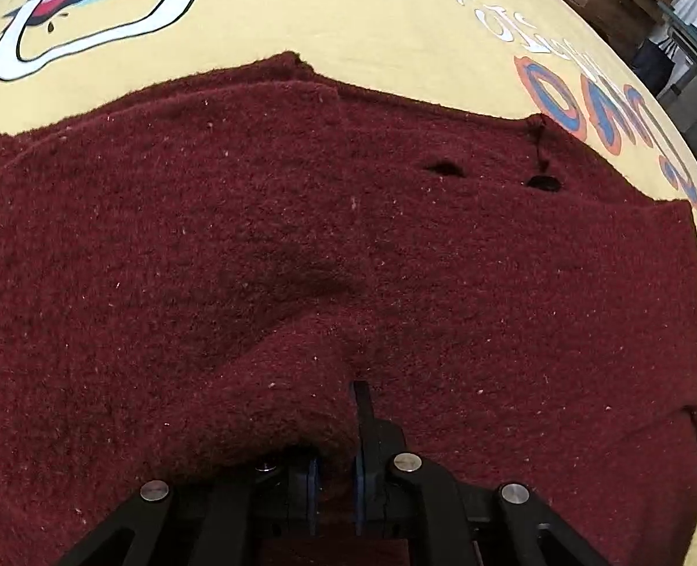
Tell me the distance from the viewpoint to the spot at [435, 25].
10.7 inches.
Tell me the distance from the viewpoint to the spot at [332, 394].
3.5 inches.
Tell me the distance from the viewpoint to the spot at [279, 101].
5.0 inches.
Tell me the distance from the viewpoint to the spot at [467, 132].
7.8 inches.
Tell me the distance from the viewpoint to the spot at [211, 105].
5.1 inches.
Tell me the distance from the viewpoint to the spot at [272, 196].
4.8 inches.
